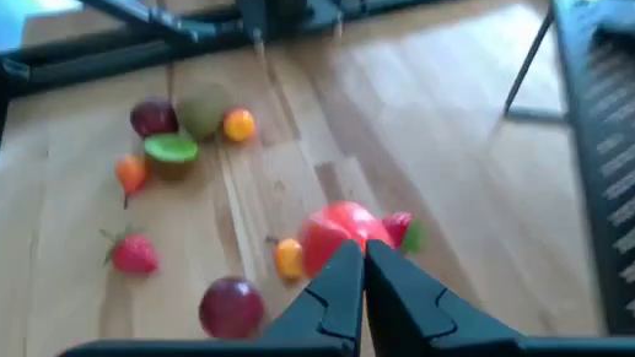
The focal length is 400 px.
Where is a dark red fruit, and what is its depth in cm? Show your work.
Pixel: (232, 306)
Opposite edges: (199, 307), (263, 307)
Size in pixels = 263 - 199 = 64 px
Physical size ~ 4.6 cm
Distance = focal length * physical size / size in pixels = 400 * 4.6 / 64 = 28.7 cm
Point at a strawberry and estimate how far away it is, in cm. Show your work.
Pixel: (404, 230)
Opposite edges: (394, 214), (416, 251)
Size in pixels = sqrt((416 - 394)**2 + (251 - 214)**2) = 43 px
Physical size ~ 3.5 cm
Distance = focal length * physical size / size in pixels = 400 * 3.5 / 43 = 32.6 cm
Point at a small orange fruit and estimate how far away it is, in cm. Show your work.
Pixel: (238, 119)
Opposite edges: (239, 108), (239, 141)
Size in pixels = 141 - 108 = 33 px
Physical size ~ 3.4 cm
Distance = focal length * physical size / size in pixels = 400 * 3.4 / 33 = 41.2 cm
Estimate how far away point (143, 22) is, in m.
0.460
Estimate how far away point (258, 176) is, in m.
0.399
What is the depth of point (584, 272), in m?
0.327
